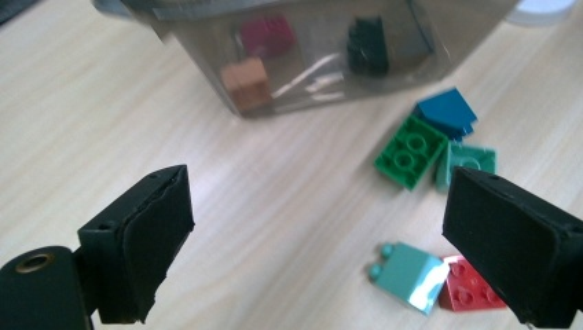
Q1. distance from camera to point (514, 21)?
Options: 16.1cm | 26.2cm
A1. 26.2cm

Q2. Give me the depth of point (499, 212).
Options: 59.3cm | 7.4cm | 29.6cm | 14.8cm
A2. 7.4cm

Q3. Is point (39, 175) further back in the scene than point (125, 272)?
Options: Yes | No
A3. Yes

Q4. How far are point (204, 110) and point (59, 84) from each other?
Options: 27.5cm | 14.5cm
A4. 14.5cm

